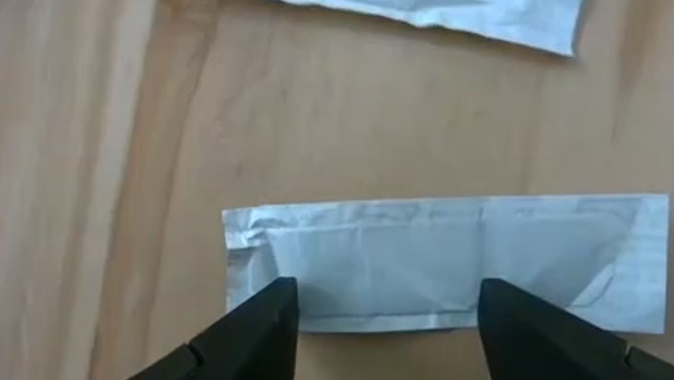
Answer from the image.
[request] Let me know the depth of the flat white paper sachet @ (455, 259). Give it in cm.
[reply] About 10.8cm from the camera.
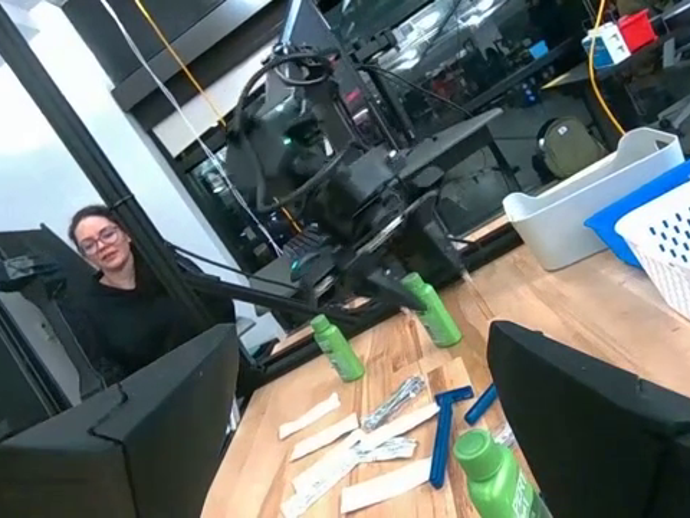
[request] Let me know the depth of the spot at (475, 179). Give it in cm.
[reply] About 380.2cm from the camera.
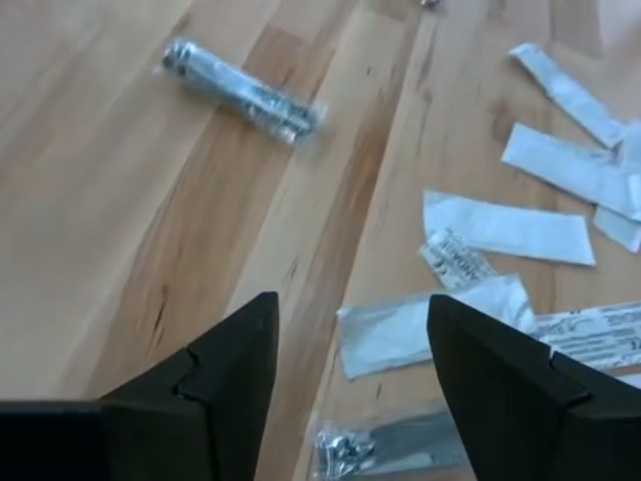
[request] Let me know the depth of the spot at (283, 294). Give it in cm.
[reply] About 18.0cm from the camera.
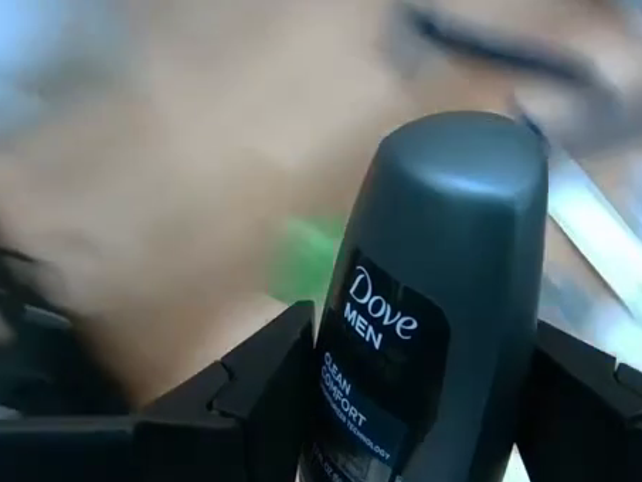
[request] Let me know the depth of the spot at (214, 46). Give it in cm.
[reply] About 26.7cm from the camera.
